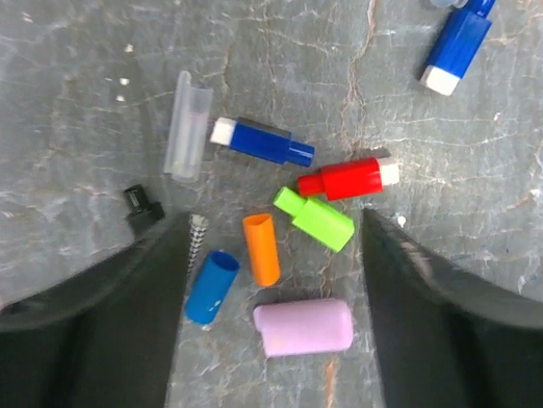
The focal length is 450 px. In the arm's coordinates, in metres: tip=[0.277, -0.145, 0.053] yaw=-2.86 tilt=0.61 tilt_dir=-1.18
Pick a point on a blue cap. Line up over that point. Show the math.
Blue cap: pixel (220, 269)
Going straight down, the gripper lands at: (283, 177)
Offset right in the picture ~ -0.027 m
Offset up in the picture ~ -0.037 m
Picture right, in the arm's axes = (cos(yaw), sin(yaw)) = (cos(-2.86), sin(-2.86)) = (-0.961, -0.278)
Picture up, in the arm's axes = (-sin(yaw), cos(yaw)) = (0.278, -0.961)
Move = offset right * picture right + offset up * picture up = -0.027 * (-0.961, -0.278) + (-0.037) * (0.278, -0.961) = (0.016, 0.043) m
New position = tip + move = (0.277, -0.145) + (0.016, 0.043) = (0.293, -0.102) m
Distance to move = sqrt(0.016**2 + 0.043**2) = 0.046 m
Lined up to begin with (within 0.02 m)? 0.046 >= 0.02, so no
